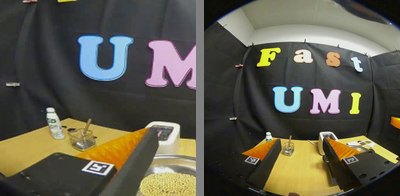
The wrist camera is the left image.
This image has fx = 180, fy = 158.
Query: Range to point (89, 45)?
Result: about 39.4 in
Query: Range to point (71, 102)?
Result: about 46.0 in
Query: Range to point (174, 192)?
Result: about 15.3 in
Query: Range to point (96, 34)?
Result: about 38.7 in
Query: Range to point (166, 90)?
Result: about 32.9 in
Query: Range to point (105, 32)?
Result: about 37.7 in
